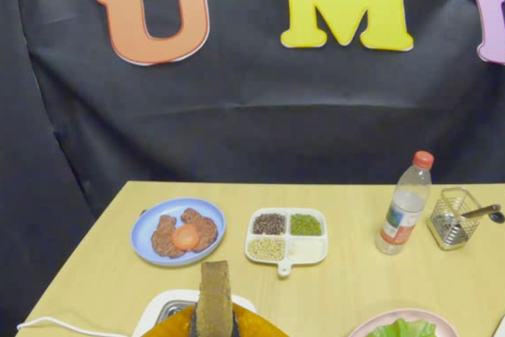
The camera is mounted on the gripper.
From the camera's view, relative to the bottle, the blue plate at column 172, row 206 is on the left.
Pushing the bottle to the blue plate at column 172, row 206 moves it, in depth from the camera, farther
